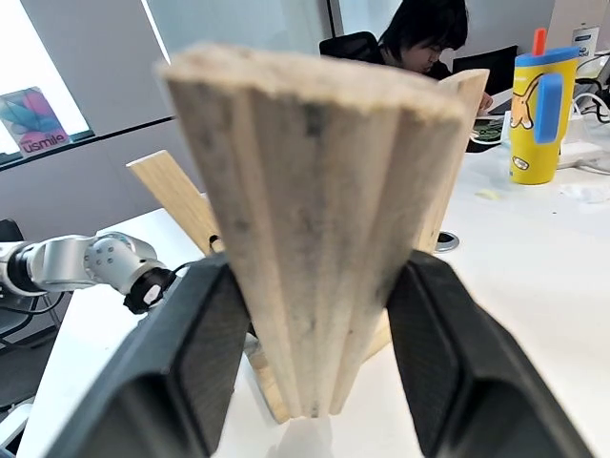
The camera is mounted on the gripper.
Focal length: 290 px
camera to the point at x=322, y=287 distance pls
In inches, please. Round it. Digits only.
3
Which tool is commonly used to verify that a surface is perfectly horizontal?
A spirit level
Nearer to camera: the spot at pixel x=305, y=220, or the point at x=513, y=214?
spot at pixel x=305, y=220
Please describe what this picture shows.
A dark two-fingered gripper holds a grooved, pale wooden piece above a white table, with a white robotic arm on the left, a yellow cup on the right and a person in the background.
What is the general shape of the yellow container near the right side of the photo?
Roughly cylindrical
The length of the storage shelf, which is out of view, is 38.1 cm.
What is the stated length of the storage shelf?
38.1 cm
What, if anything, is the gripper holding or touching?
The gripper is holding a pale wooden piece with lengthwise grooves.
